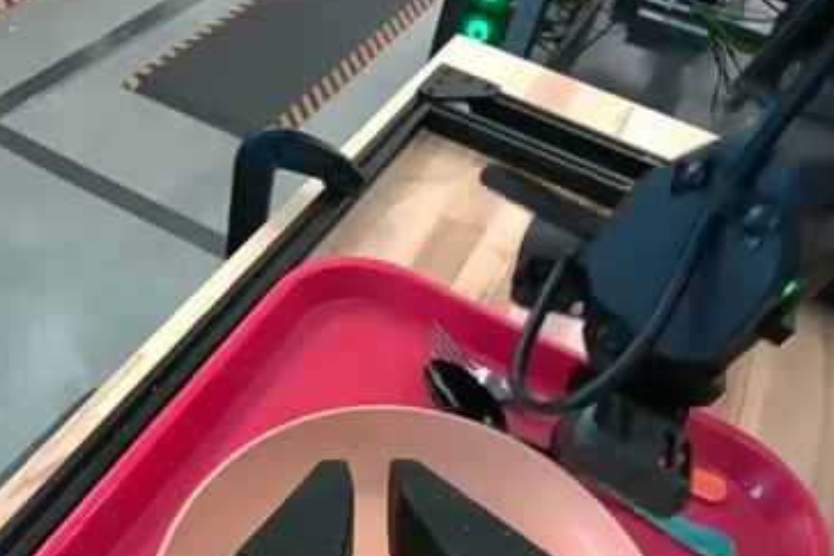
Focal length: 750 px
From the end effector fingertips to the tray at (327, 348) it is 14.9 inches.
To be in line with the fork at (449, 350), the fingertips should slide 3.2 inches right.
Looking down the gripper's axis, the fingertips are behind the fork at (449, 350) by 14.5 inches.
